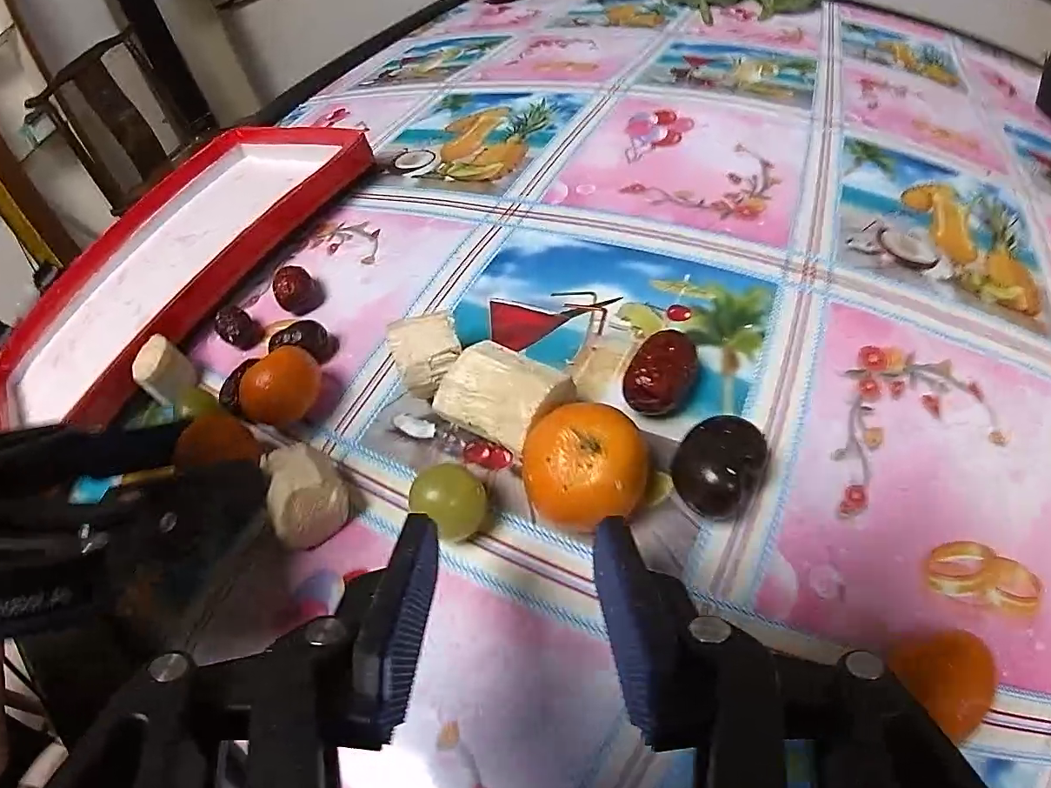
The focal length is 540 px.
<question>When the red-rimmed white tray located at [249, 188] is moved to the orange located at [582, 455], does it go right or left in the photo?</question>
<answer>Right.</answer>
<question>With the red-rimmed white tray located at [249, 188] as reference, answer right or left: where is the green grape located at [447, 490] in the image?</question>
<answer>Right.</answer>
<question>Is the orange located at [582, 455] supposed to come closer to the camera or go farther from the camera to get to the red-rimmed white tray located at [249, 188]?</question>
<answer>Farther.</answer>
<question>Is the orange located at [582, 455] narrow enough to be grasped by fingers that can open only to 0.6 inches? (Y/N)</question>
<answer>N.</answer>
<question>Compared with the green grape, is the red-rimmed white tray located at [249, 188] closer to the camera or farther from it?</question>
<answer>Farther.</answer>
<question>To place the orange located at [582, 455] at the red-rimmed white tray located at [249, 188], would a person move it down or up in the picture?</question>
<answer>Up.</answer>
